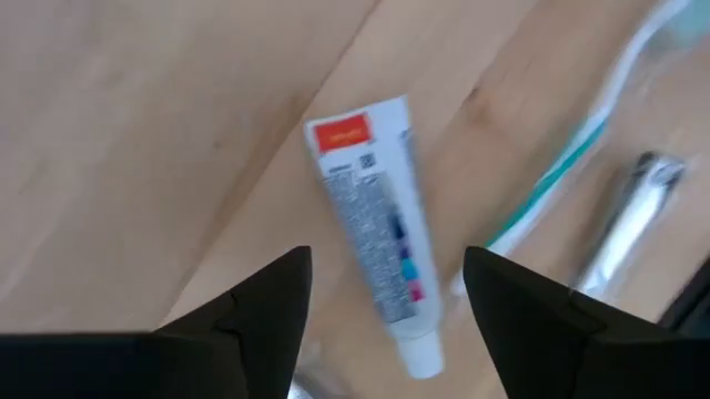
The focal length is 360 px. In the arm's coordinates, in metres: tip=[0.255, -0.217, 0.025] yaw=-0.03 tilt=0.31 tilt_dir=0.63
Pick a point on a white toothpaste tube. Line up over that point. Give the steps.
White toothpaste tube: pixel (372, 244)
Spot straight below the gripper: (376, 250)
Error right in the picture ≈ -0.002 m
Error up in the picture ≈ 0.002 m
Picture right, in the arm's axes = (cos(yaw), sin(yaw)) = (cos(-0.03), sin(-0.03)) = (1.000, -0.030)
Picture up, in the arm's axes = (-sin(yaw), cos(yaw)) = (0.030, 1.000)
Move = error right · picture right + error up · picture up = -0.002 · (1.000, -0.030) + 0.002 · (0.030, 1.000) = (-0.002, 0.002) m
New position = tip + move = (0.255, -0.217) + (-0.002, 0.002) = (0.253, -0.215) m
Length of the move = √((-0.002)² + 0.002²) = 0.003 m
Lined up before the move (within 0.02 m)? 0.003 < 0.02, so yes
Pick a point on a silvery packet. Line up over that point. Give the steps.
Silvery packet: pixel (632, 205)
Spot straight below the gripper: (376, 250)
Error right in the picture ≈ 0.106 m
Error up in the picture ≈ 0.011 m
Picture right, in the arm's axes = (cos(yaw), sin(yaw)) = (cos(-0.03), sin(-0.03)) = (1.000, -0.030)
Picture up, in the arm's axes = (-sin(yaw), cos(yaw)) = (0.030, 1.000)
Move = error right · picture right + error up · picture up = 0.106 · (1.000, -0.030) + 0.011 · (0.030, 1.000) = (0.106, 0.008) m
New position = tip + move = (0.255, -0.217) + (0.106, 0.008) = (0.361, -0.209) m
Length of the move = √(0.106² + 0.008²) = 0.106 m
Lined up before the move (within 0.02 m)? 0.106 ≥ 0.02, so no
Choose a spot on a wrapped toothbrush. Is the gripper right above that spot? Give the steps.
Wrapped toothbrush: pixel (555, 166)
Spot straight below the gripper: (376, 250)
Error right in the picture ≈ 0.076 m
Error up in the picture ≈ 0.027 m
Picture right, in the arm's axes = (cos(yaw), sin(yaw)) = (cos(-0.03), sin(-0.03)) = (1.000, -0.030)
Picture up, in the arm's axes = (-sin(yaw), cos(yaw)) = (0.030, 1.000)
Move = error right · picture right + error up · picture up = 0.076 · (1.000, -0.030) + 0.027 · (0.030, 1.000) = (0.077, 0.025) m
New position = tip + move = (0.255, -0.217) + (0.077, 0.025) = (0.332, -0.192) m
Length of the move = √(0.077² + 0.025²) = 0.081 m
Lined up (within 0.02 m)? 0.081 ≥ 0.02, so no
